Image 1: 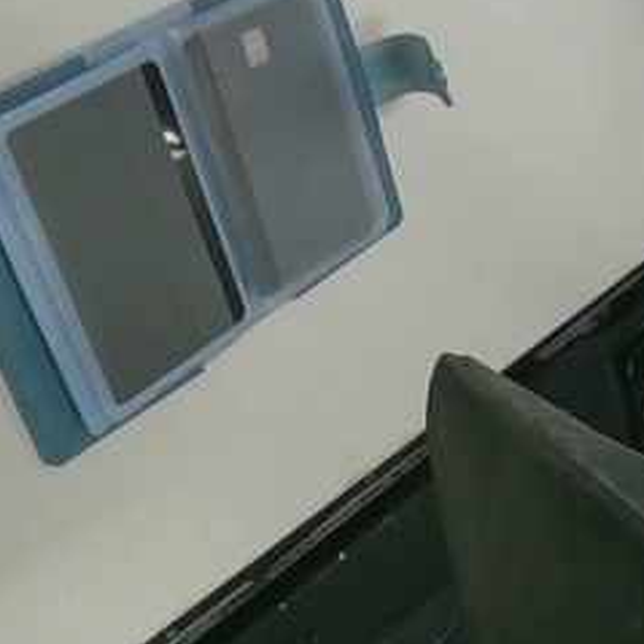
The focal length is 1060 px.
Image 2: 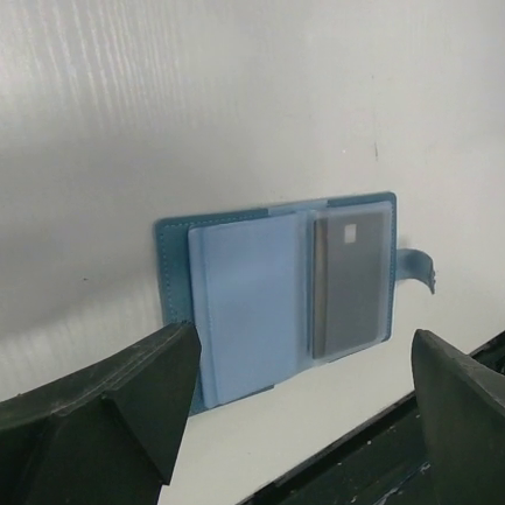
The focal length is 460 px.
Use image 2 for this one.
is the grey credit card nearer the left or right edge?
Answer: right
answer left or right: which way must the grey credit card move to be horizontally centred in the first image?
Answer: right
